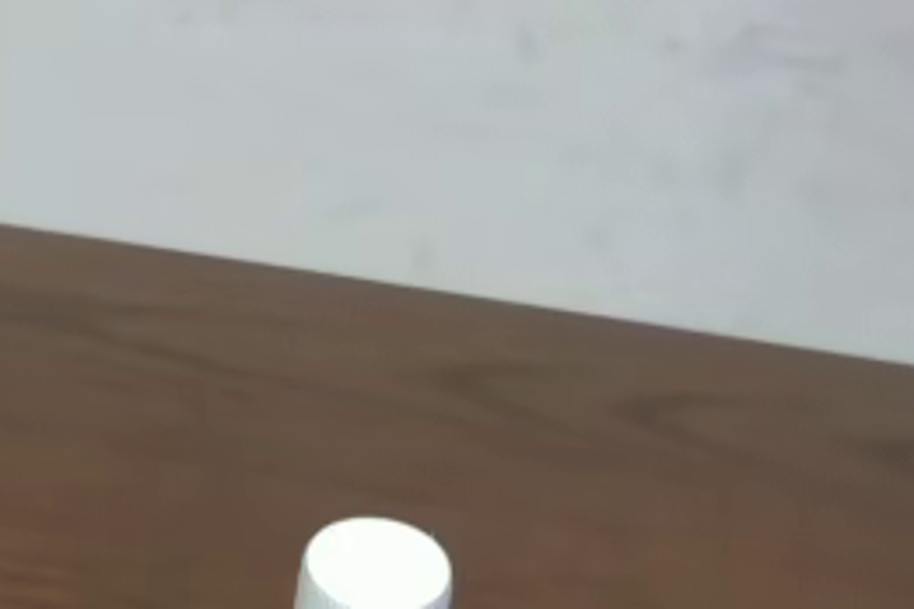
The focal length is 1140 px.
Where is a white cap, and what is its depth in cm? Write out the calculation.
Location: (376, 561)
Edge pixels: (295, 602), (449, 602)
Span in the image = 449 - 295 = 154 px
Physical span: about 2.9 cm
Depth = focal length * physical span / span in the image = 1140 * 2.9 / 154 = 21.5 cm
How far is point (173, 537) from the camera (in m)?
0.407
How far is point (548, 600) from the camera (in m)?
0.395
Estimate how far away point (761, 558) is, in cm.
42.8
